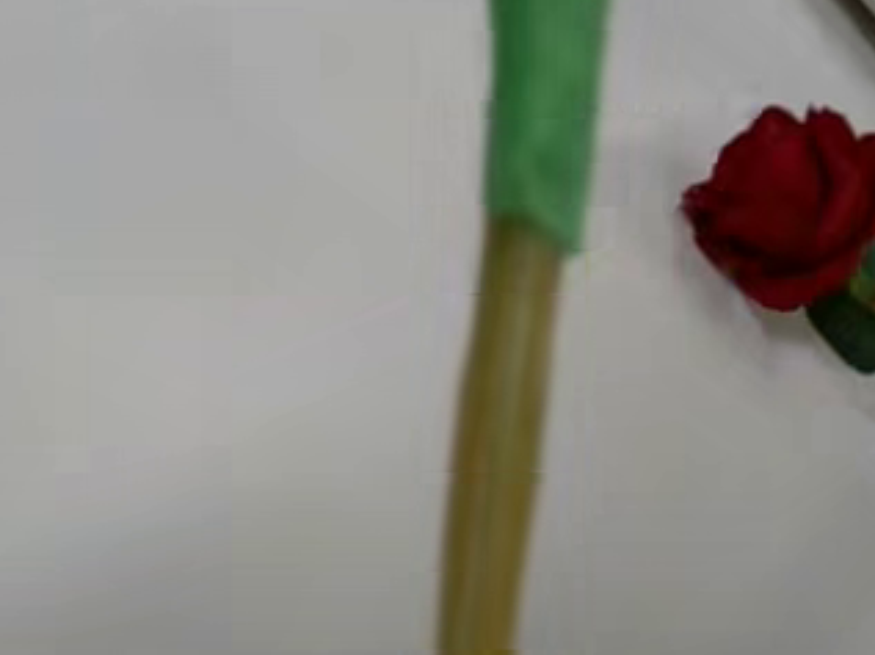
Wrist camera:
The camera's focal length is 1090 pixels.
From the image, the width of the red rose @ (x=785, y=211) is estimated at 7 cm.
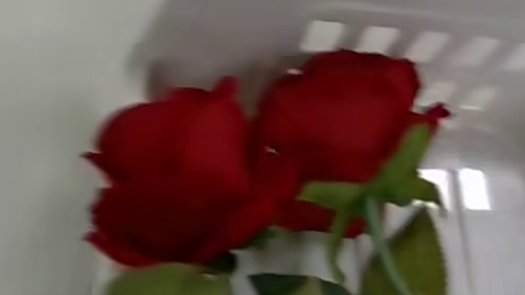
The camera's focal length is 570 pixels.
From the image, the width of the rose @ (x=187, y=173) is estimated at 6 cm.
